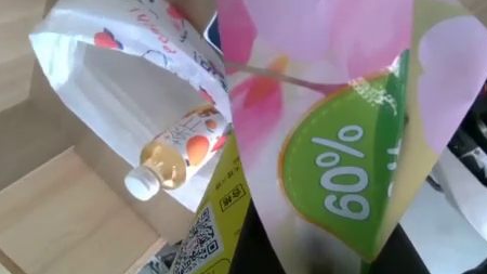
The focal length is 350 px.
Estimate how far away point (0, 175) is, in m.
0.707
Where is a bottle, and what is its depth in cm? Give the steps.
Pixel: (175, 154)
Edges: (160, 133), (192, 175)
Size in the image = sqrt((192 - 160)^2 + (175 - 133)^2) = 53 px
Actual size: about 6.5 cm
Distance from the camera = focal length * actual size / size in the image = 350 * 6.5 / 53 = 42.9 cm
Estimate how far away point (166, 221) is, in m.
0.836
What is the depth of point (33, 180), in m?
0.758
